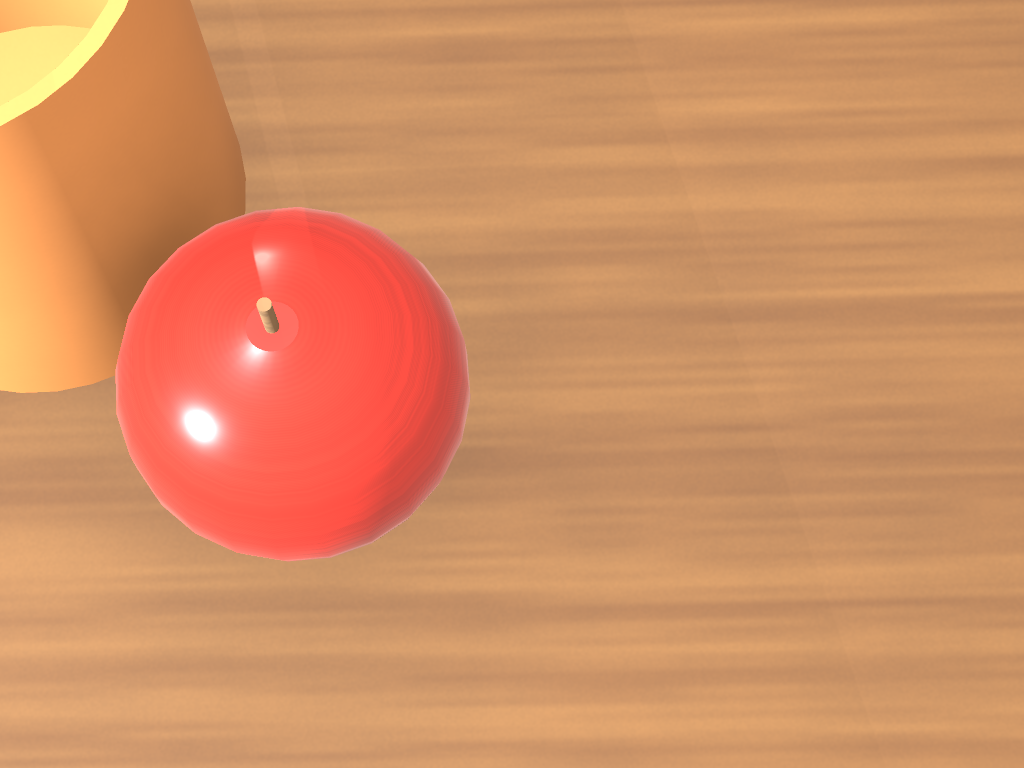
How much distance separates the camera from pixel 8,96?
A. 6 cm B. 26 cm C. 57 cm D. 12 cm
C
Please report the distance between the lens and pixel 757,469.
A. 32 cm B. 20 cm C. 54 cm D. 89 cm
C
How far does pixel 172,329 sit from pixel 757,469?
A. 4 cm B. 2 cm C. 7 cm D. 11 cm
D
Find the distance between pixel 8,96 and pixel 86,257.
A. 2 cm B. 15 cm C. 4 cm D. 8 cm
D
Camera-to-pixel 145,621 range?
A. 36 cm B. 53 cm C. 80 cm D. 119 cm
B
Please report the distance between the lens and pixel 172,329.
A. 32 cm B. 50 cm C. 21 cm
B
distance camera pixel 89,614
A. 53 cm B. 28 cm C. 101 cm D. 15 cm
A
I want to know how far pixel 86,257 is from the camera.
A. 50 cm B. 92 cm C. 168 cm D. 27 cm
A
